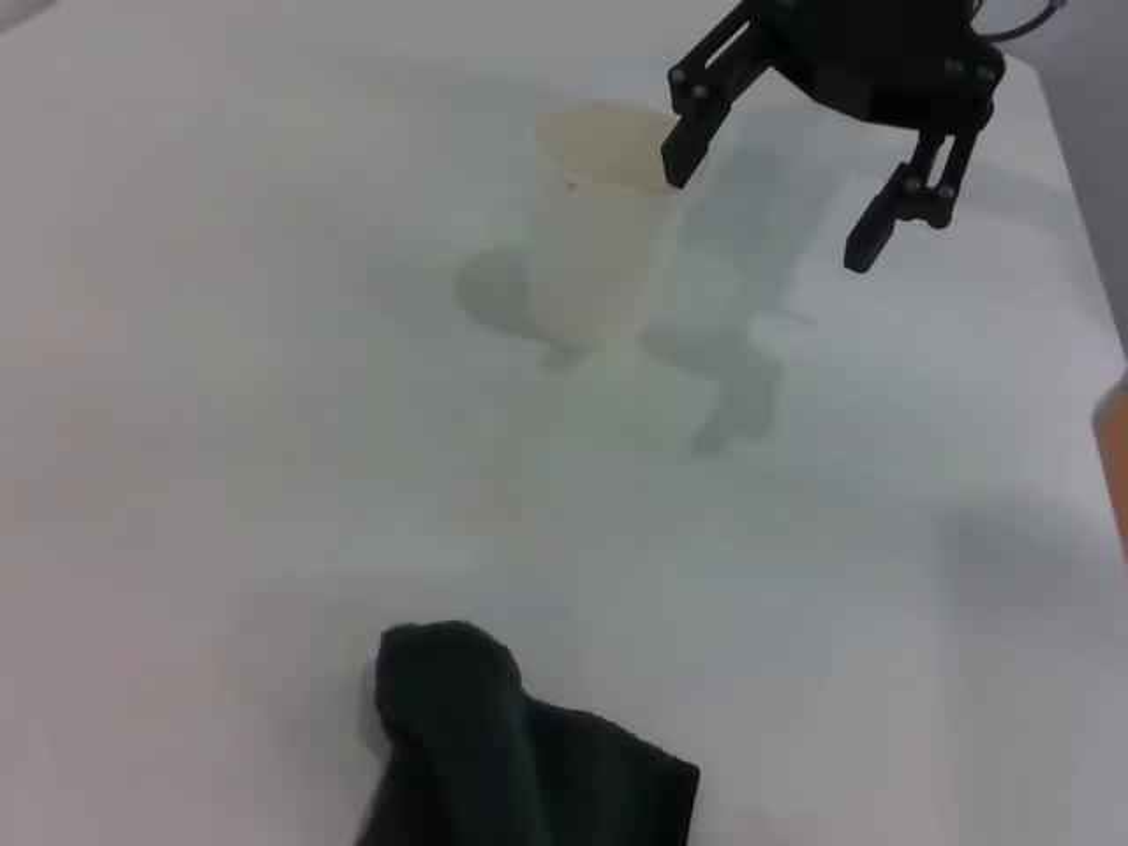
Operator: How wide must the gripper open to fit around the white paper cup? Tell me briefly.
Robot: To fit around the white paper cup, the fingers should spread 5.8 centimeters.
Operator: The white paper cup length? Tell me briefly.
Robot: Measured end to end, the white paper cup is approximately 9.7 centimeters.
